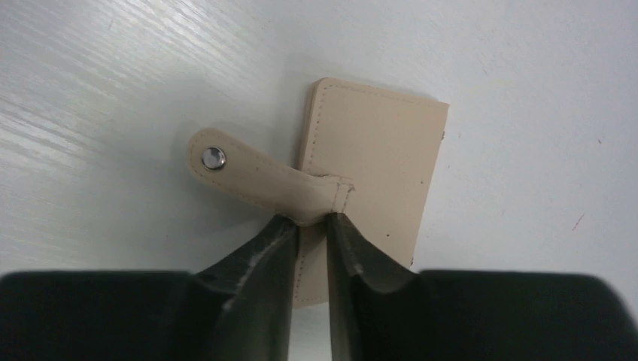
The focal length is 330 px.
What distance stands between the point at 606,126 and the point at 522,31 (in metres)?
0.126

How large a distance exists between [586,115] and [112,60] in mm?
297

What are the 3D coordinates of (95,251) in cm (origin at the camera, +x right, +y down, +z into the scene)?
(-9.2, 3.0, 13.4)

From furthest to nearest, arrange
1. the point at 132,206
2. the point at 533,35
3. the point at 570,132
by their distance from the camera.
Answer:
the point at 570,132 > the point at 533,35 > the point at 132,206

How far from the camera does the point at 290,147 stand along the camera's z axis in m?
0.154

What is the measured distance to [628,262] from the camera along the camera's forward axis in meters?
0.325

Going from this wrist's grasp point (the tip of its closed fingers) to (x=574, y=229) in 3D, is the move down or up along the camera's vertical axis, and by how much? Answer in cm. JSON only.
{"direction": "down", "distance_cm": 2.4}

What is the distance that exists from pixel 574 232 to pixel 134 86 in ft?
1.094

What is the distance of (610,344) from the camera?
1.18 inches

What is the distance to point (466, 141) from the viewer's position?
0.643ft

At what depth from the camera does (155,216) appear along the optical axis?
139 millimetres

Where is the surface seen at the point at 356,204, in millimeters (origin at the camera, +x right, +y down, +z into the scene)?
(20, 13, 161)

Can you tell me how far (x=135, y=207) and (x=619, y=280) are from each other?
440mm

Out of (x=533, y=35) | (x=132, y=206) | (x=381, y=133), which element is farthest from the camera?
(x=533, y=35)

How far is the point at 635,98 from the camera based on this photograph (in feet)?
0.827

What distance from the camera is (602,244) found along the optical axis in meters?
0.295

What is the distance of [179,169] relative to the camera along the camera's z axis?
13.8 cm

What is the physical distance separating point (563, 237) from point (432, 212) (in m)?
0.150

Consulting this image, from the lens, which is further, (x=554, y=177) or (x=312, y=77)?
(x=554, y=177)

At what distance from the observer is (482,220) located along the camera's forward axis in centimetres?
22.2

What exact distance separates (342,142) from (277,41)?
5.2 cm

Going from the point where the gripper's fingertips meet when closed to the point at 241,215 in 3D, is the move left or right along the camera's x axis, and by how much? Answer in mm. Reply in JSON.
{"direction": "left", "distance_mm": 33}

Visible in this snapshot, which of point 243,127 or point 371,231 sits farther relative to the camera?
point 371,231

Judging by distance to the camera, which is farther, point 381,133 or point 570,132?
point 570,132

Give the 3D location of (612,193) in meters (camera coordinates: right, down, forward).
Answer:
(0.257, 0.013, 0.278)

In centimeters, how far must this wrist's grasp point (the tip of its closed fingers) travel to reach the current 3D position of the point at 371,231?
3.8

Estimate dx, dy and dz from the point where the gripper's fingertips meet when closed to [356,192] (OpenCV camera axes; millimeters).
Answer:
(22, -12, 10)
